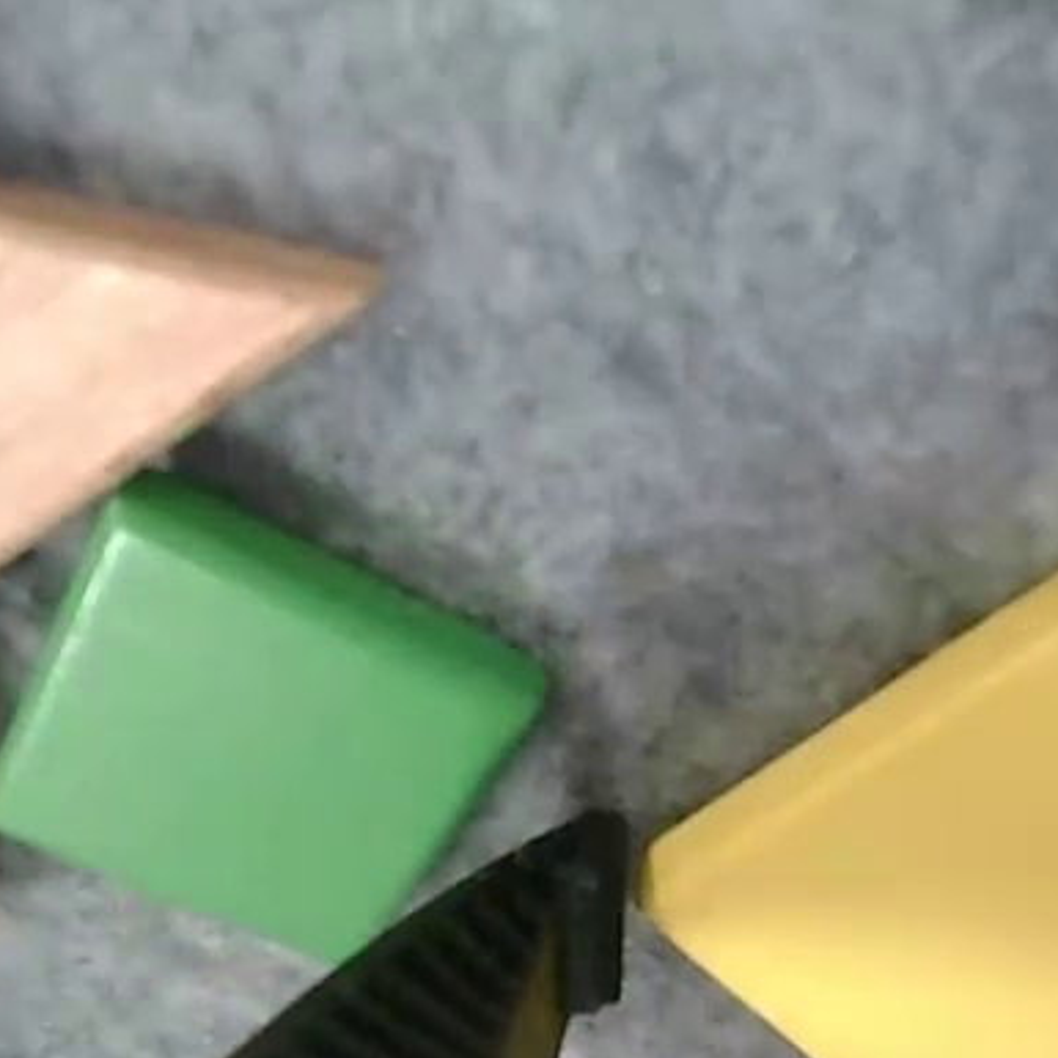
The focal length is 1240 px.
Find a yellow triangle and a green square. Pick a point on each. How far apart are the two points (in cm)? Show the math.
Yellow triangle: pixel (965, 888), depth ≈ 10.5 cm
Green square: pixel (256, 732), depth ≈ 9.9 cm
Offset in the image plane ≈ 5.9 cm
Depth offset = 10.5 − 9.9 = 0.6 cm
Straight-line distance = √(offset in the image plane² + depth offset²) = √(5.9² + 0.6²) = 5.9 cm
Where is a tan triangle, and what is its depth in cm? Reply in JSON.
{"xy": [45, 333], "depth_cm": 8.3}
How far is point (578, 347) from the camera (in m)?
0.089
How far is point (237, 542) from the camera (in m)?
0.093
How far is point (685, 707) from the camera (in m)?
0.107
